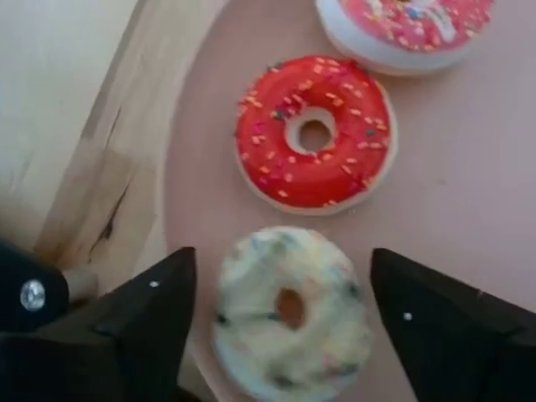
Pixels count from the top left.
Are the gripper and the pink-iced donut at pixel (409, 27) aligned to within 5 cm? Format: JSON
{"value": false}
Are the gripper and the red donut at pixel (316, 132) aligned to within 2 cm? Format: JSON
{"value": false}
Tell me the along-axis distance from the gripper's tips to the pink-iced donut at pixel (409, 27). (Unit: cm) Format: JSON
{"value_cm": 1.4}
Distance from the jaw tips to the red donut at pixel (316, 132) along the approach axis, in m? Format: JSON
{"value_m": 0.012}
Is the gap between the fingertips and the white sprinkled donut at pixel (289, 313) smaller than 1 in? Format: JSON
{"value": true}
